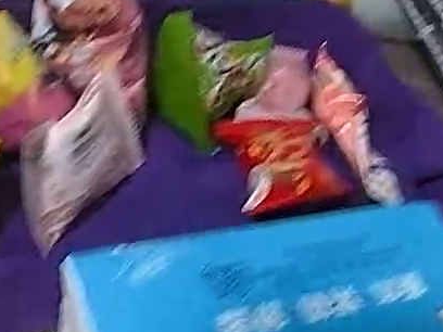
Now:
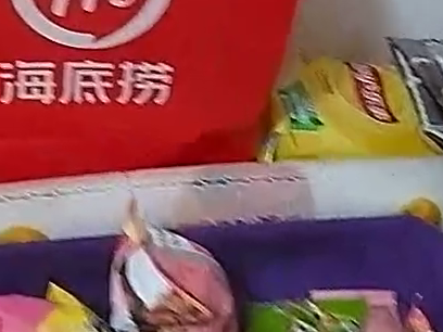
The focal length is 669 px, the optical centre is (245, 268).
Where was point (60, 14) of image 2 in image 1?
out of view
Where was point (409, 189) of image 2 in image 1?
out of view
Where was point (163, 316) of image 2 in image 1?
[76, 18]
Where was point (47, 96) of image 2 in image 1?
out of view
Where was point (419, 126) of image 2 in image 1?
out of view
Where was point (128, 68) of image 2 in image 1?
out of view
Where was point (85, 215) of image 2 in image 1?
out of view
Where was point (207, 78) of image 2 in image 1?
out of view
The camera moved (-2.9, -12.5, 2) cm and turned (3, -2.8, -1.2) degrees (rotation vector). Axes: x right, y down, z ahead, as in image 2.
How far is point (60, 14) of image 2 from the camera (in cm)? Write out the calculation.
Same point in image 1: out of view, so can't triangulate
Depth by eye ≈ 31.6 cm
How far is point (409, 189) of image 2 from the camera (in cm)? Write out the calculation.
Same point in image 1: out of view, so can't triangulate
Depth by eye ≈ 41.7 cm
